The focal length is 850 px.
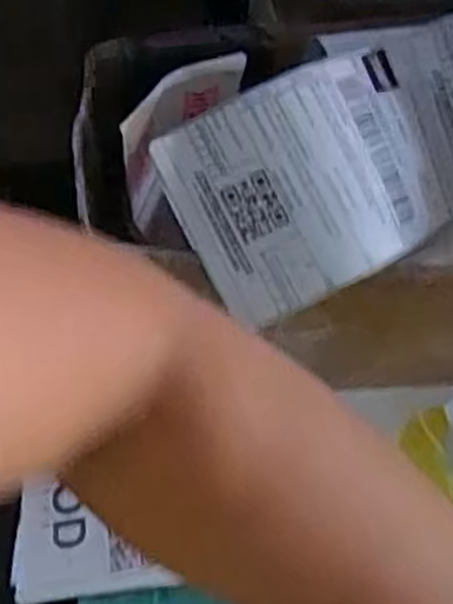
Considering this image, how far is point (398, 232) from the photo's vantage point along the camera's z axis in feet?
1.334

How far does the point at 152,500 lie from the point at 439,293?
213 mm

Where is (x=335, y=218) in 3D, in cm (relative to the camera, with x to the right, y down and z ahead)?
(5.1, -3.9, 39.3)

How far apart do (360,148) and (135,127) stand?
0.109 m

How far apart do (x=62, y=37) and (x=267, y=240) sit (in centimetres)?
35.6

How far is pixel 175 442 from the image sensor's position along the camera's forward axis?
236 millimetres

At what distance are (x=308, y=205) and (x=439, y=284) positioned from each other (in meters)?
0.075

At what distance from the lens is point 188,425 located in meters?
0.233

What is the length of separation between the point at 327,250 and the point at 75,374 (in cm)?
19.6

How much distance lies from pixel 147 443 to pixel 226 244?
0.166 metres

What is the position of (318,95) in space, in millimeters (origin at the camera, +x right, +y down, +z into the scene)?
(44, -99, 400)

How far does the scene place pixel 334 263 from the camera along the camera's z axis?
1.280ft

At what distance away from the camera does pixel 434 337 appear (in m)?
0.459

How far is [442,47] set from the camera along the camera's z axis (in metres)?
0.419

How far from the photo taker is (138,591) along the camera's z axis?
46.5 cm

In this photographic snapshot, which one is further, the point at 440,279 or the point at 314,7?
the point at 314,7

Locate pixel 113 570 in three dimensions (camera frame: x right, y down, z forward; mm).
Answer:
(-60, 141, 466)

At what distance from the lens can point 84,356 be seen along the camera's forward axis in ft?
0.726

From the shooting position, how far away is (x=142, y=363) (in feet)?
0.754
